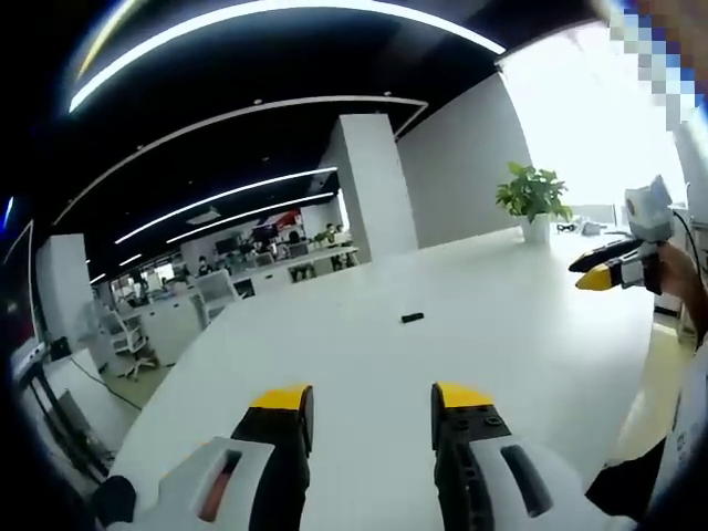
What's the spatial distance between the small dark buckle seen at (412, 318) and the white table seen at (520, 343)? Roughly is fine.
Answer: 0.20 metres
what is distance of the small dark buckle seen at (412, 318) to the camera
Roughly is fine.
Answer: 0.41 metres
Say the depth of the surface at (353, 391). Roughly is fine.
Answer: 0.25 metres
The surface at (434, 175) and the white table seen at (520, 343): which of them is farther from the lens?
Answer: the surface at (434, 175)
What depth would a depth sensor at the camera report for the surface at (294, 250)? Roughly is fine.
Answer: 3.40 metres
